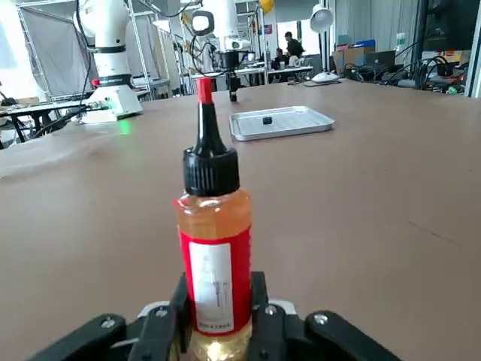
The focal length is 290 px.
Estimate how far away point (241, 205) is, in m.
0.115
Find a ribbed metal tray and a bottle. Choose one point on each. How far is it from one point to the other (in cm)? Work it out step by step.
Ribbed metal tray: at (293, 120), depth: about 65.6 cm
Bottle: at (213, 210), depth: about 11.0 cm
Difference across the image: about 19.6 cm
Depth difference = 65.6 - 11.0 = 54.6 cm
Straight-line distance = sqrt(difference across the image^2 + depth difference^2) = sqrt(19.6^2 + 54.6^2) = 58.0 cm
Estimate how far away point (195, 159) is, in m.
0.108
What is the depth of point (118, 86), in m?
1.045
